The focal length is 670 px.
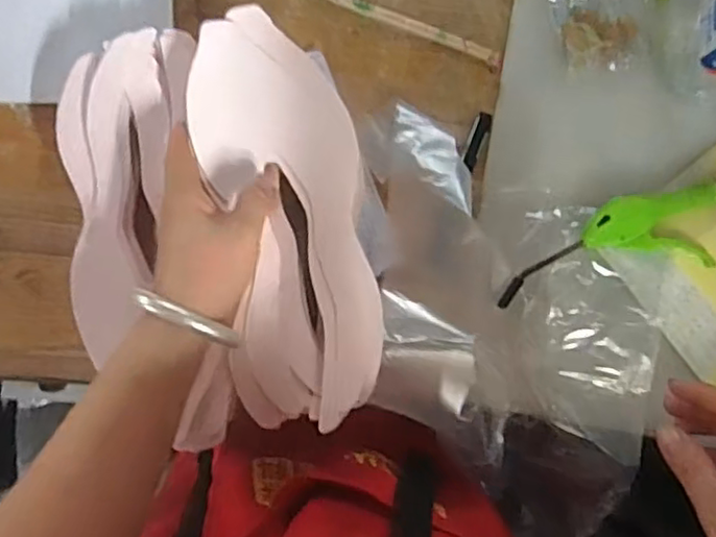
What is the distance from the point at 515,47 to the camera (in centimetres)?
58.3

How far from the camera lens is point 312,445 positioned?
580 millimetres

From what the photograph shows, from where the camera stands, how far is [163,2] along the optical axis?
57.9 centimetres

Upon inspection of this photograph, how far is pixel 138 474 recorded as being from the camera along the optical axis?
373mm

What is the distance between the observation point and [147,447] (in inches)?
14.70

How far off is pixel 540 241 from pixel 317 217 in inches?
8.31

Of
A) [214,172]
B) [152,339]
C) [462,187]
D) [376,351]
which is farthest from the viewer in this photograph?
[462,187]

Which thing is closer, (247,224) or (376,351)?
(247,224)

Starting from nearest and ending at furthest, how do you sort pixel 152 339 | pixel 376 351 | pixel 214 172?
pixel 152 339 < pixel 214 172 < pixel 376 351

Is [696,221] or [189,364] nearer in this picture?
[189,364]

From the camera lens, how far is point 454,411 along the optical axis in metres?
0.535

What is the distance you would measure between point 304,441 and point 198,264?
252 millimetres

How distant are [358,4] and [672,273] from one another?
0.367 meters

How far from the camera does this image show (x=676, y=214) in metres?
0.553

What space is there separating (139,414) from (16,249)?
28.2 cm

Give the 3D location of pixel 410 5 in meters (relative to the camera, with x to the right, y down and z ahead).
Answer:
(0.049, -0.241, 0.592)

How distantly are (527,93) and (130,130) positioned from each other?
0.333 meters

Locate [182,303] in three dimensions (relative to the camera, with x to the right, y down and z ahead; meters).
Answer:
(-0.095, 0.018, 0.377)

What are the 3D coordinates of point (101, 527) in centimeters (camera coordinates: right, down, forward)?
(-12.8, 12.9, 36.0)

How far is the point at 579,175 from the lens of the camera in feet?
1.898

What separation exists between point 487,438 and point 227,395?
0.739ft

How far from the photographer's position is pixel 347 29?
23.21 inches

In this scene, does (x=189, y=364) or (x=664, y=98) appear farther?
(x=664, y=98)
